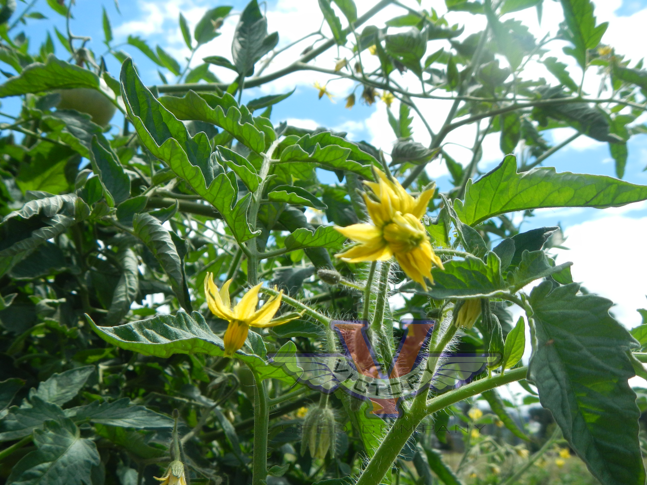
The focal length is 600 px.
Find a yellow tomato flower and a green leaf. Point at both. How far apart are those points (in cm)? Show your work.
Yellow tomato flower: pixel (394, 230), depth: about 15.4 cm
Green leaf: pixel (545, 192), depth: about 17.7 cm
Offset in the image plane: about 4.9 cm
Depth offset = 17.7 - 15.4 = 2.3 cm
Distance = sqrt(offset in the image plane^2 + depth offset^2) = sqrt(4.9^2 + 2.3^2) = 5.4 cm
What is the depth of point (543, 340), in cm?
15.8
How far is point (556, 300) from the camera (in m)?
0.163
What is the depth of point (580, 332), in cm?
15.7
